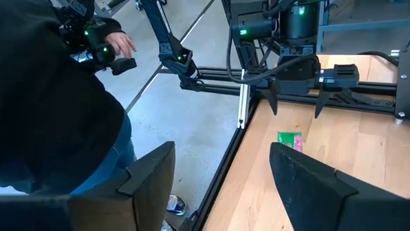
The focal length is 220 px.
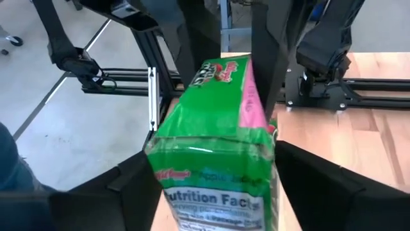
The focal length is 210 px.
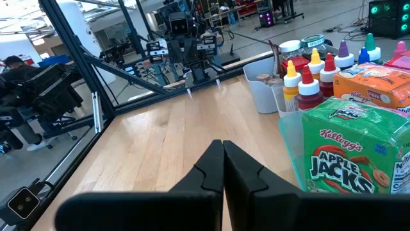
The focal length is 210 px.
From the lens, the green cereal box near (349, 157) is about 17 cm away.
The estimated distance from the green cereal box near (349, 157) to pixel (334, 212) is 16 cm.
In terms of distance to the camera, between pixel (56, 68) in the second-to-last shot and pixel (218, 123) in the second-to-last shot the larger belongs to pixel (56, 68) in the second-to-last shot.
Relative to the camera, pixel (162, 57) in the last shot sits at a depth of 56 cm.
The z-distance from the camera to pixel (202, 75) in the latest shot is 73 cm.
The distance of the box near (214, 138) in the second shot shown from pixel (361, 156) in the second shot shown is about 46 cm.
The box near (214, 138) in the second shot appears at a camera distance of 6 cm.
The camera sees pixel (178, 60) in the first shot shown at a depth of 66 cm.
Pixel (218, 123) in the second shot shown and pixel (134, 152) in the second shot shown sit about 152 cm from each other.
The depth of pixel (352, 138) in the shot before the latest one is 42 cm.
